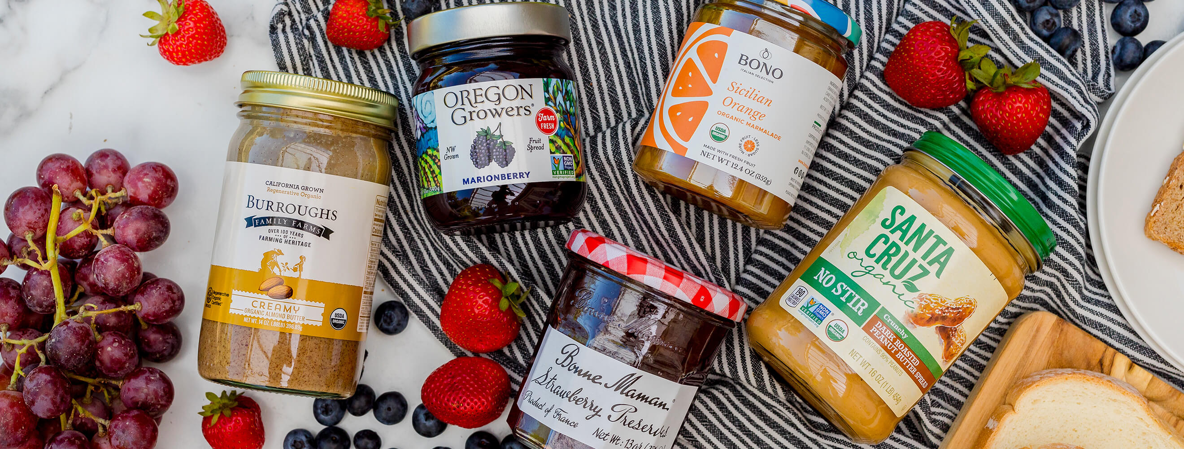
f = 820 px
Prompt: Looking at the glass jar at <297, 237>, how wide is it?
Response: Just about 6.8 cm.

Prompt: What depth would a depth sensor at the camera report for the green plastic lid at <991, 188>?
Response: I'd estimate 32.9 cm.

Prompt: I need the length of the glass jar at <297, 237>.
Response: close to 13.2 cm

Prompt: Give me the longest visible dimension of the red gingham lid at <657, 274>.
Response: 7.7 cm or so.

